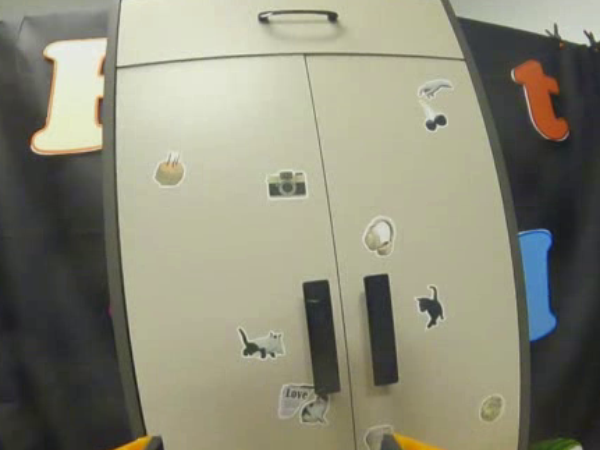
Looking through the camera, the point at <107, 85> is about 489 mm away.
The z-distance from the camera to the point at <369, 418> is 452 mm.
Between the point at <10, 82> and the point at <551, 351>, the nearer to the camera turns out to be the point at <10, 82>.
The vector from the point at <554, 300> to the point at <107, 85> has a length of 1017 mm.
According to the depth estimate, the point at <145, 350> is 430 mm from the camera.
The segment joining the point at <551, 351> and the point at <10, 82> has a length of 1397 mm.
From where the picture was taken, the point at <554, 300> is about 914 mm away.
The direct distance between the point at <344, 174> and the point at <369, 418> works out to 314 mm.
